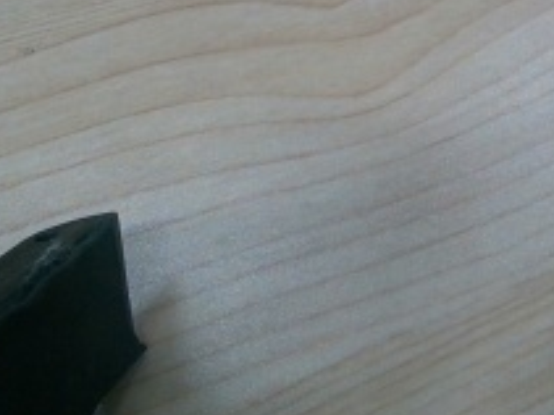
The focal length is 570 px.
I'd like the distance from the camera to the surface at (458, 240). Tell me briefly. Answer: Roughly 10.0 cm.
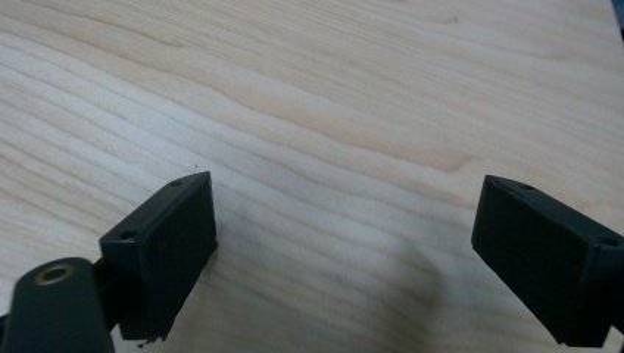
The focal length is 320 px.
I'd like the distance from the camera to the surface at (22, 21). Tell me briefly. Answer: Roughly 13.1 cm.
